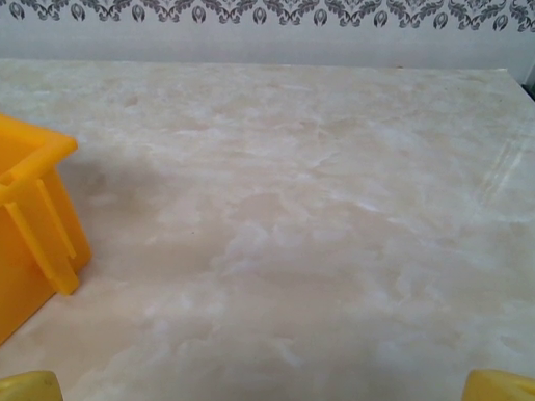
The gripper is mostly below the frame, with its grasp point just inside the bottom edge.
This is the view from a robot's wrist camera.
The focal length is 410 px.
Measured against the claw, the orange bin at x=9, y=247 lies left.
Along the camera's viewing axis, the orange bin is 17.4cm out.
